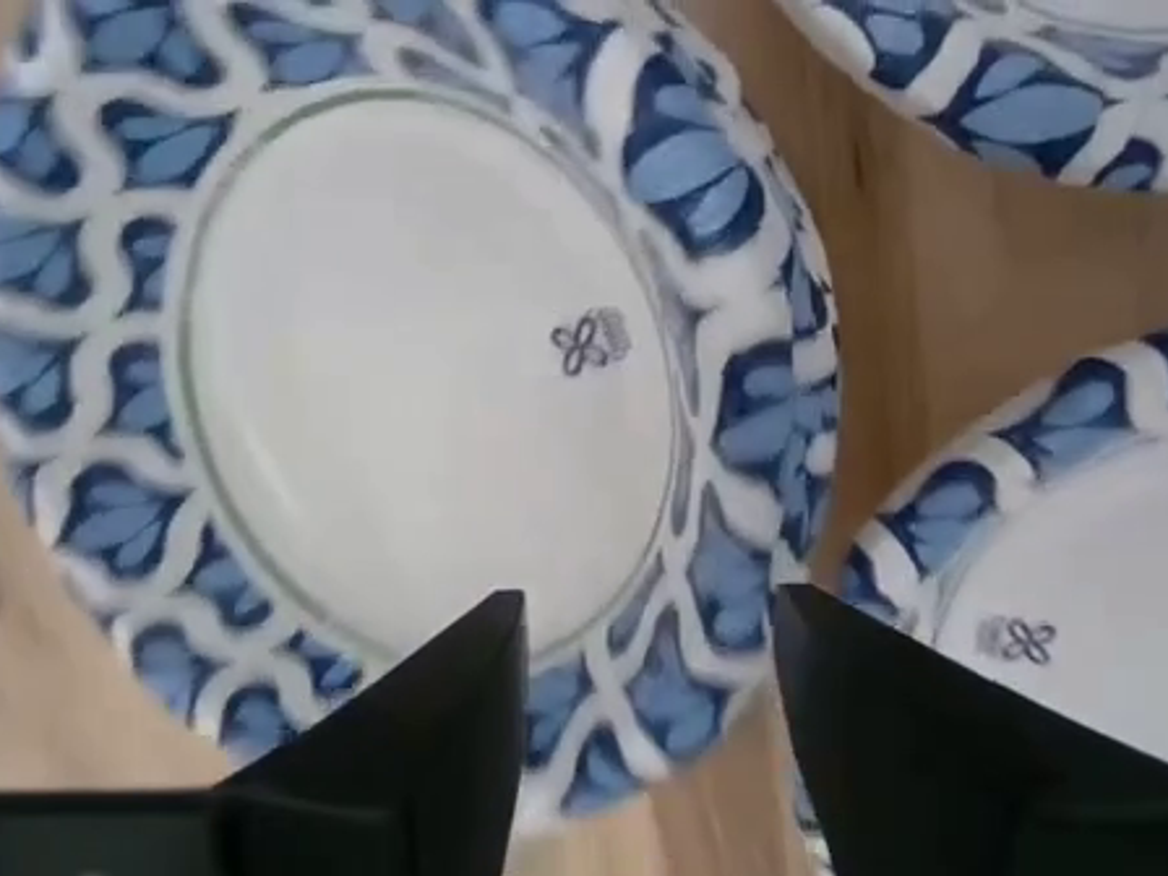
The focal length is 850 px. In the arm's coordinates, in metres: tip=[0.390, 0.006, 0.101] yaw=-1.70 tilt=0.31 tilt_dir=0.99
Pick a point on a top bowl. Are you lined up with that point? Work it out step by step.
Top bowl: at (1143, 95)
Spot straight below the gripper: (730, 471)
Gap right in the image: about 0.067 m
Gap up in the image: about 0.073 m
Image right, in the arm's axes = (cos(yaw), sin(yaw)) = (cos(-1.70), sin(-1.70)) = (-0.129, -0.992)
Image up, in the arm's axes = (-sin(yaw), cos(yaw)) = (0.992, -0.129)
Move = gap right * image right + gap up * image up = 0.067 * (-0.129, -0.992) + 0.073 * (0.992, -0.129) = (0.064, -0.076) m
Target = tip + move = (0.390, 0.006) + (0.064, -0.076) = (0.454, -0.070) m
Distance to move = sqrt(0.064^2 + (-0.076)^2) = 0.099 m
Lined up (within 0.02 m)? 0.099 >= 0.02, so no
